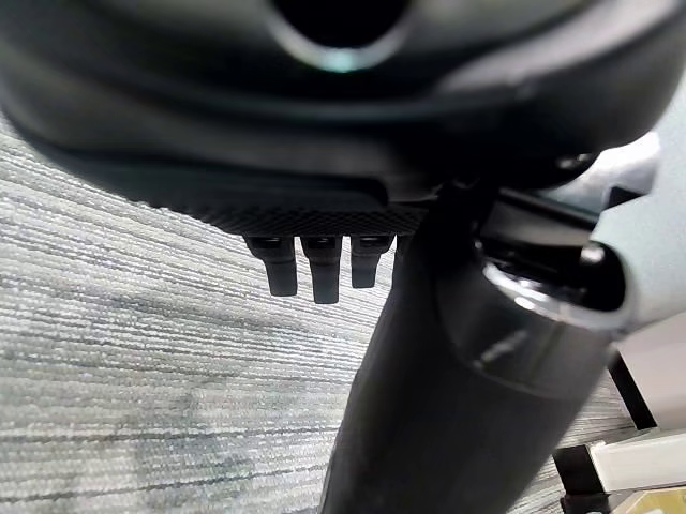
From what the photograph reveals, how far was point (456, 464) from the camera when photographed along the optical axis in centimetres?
6.8

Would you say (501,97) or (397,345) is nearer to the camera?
(501,97)

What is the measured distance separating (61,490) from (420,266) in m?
0.224

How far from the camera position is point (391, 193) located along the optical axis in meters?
0.063

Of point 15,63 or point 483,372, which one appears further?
point 483,372

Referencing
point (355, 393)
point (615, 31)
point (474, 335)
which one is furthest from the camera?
point (355, 393)

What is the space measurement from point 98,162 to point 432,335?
6.6 centimetres

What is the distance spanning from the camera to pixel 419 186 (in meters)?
0.061

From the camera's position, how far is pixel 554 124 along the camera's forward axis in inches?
1.87

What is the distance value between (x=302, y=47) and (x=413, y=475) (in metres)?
0.083

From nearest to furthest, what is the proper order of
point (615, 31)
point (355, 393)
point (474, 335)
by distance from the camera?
point (615, 31)
point (474, 335)
point (355, 393)

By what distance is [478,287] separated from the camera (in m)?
0.058

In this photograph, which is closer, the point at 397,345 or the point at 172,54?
the point at 172,54

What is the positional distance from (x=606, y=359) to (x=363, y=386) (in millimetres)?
51

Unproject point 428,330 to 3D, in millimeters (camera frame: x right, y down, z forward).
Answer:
(14, 12, 64)

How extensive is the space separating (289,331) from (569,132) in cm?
29.6

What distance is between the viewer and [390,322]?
7.4 cm

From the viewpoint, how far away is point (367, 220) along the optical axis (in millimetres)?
85

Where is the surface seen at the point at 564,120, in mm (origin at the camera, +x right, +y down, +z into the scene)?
(30, -22, 47)

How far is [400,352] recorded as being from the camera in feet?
0.229

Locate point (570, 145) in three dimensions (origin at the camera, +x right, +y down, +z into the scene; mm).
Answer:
(33, -20, 51)

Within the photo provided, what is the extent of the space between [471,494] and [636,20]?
0.085m

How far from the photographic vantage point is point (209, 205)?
0.067 metres
